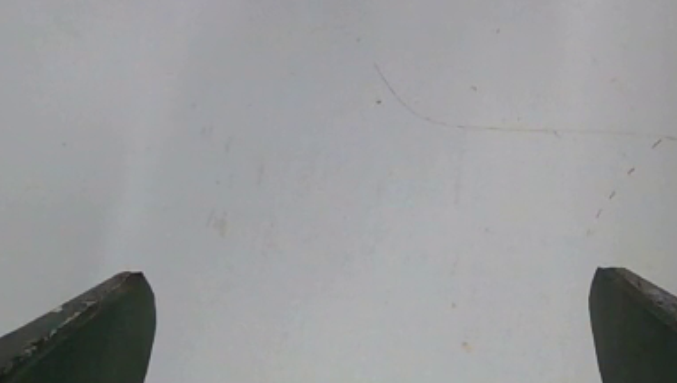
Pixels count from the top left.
Depth to pixel (x=358, y=174), please. -> It's about 13.9 inches away.
Calculate the distance from pixel (x=346, y=259) to pixel (x=552, y=171). -> ~4.1 inches
What's the camera depth reading for pixel (x=107, y=89)? -> Close to 14.8 inches.
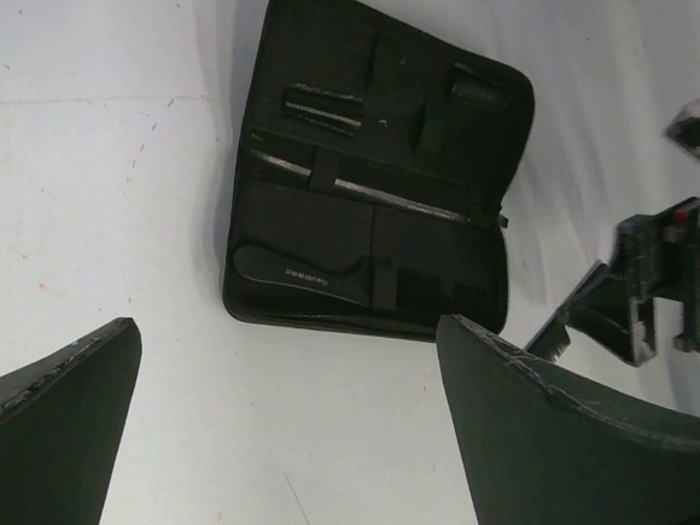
Depth to pixel (x=560, y=453), please. -> It's about 3.3 inches away.
Calculate the distance from pixel (x=392, y=209) to pixel (x=596, y=77). -> ~11.5 inches
What's the camera depth reading for pixel (x=596, y=77)? -> Close to 20.5 inches.
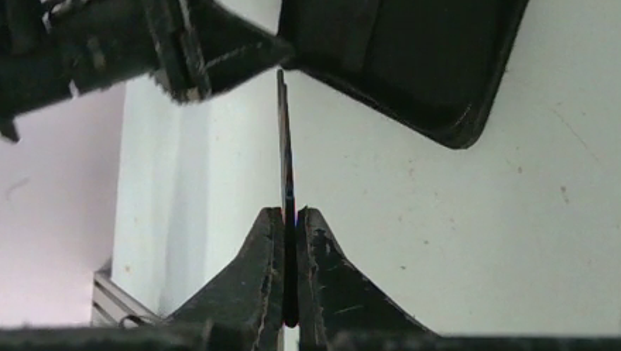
Depth to pixel (x=67, y=93), please. -> It's about 14.5 inches away.
Calculate the distance from pixel (x=133, y=2) to pixel (x=609, y=217). -> ~11.3 inches
What's the camera depth reading for pixel (x=401, y=34)? -> Close to 13.7 inches.
